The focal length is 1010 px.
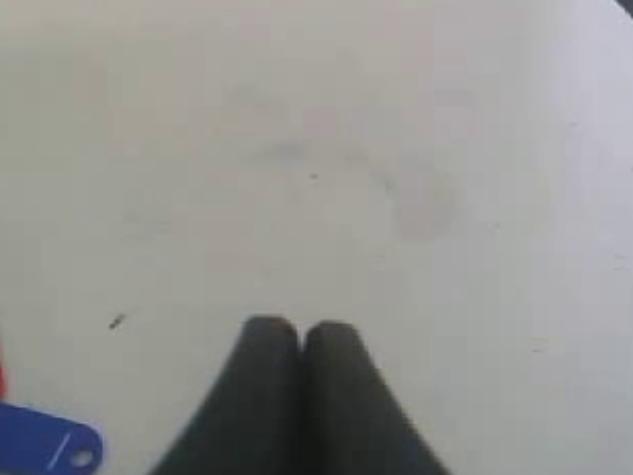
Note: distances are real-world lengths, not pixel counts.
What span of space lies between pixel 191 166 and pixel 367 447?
343mm

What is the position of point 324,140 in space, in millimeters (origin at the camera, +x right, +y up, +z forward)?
(4, 42, 435)

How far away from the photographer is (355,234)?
1.269 feet

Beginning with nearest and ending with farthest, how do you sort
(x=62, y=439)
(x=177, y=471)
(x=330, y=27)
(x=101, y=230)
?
(x=177, y=471) → (x=62, y=439) → (x=101, y=230) → (x=330, y=27)

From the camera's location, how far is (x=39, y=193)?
1.370 feet

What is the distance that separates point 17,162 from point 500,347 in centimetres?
22.3

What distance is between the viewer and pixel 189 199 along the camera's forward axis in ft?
1.341

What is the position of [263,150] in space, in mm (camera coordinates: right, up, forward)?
(-23, 37, 433)

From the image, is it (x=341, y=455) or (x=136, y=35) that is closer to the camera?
(x=341, y=455)

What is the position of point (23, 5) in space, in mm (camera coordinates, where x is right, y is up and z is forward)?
(-163, 129, 550)

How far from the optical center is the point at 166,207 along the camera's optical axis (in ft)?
1.332

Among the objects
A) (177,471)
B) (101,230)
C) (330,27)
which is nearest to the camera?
(177,471)

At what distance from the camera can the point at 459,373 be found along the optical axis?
0.333 meters

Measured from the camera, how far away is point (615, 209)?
1.276ft

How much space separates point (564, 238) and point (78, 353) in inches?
7.06

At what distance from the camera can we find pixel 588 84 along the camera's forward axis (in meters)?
0.456

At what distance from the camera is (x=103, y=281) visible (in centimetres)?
37.5

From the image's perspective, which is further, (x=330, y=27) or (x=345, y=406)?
(x=330, y=27)

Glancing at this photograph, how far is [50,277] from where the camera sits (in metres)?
0.379

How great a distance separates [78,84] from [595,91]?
0.242 metres

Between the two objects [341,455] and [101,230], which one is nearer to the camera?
[341,455]

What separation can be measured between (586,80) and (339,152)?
0.402 feet

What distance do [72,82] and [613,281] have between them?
10.62 inches
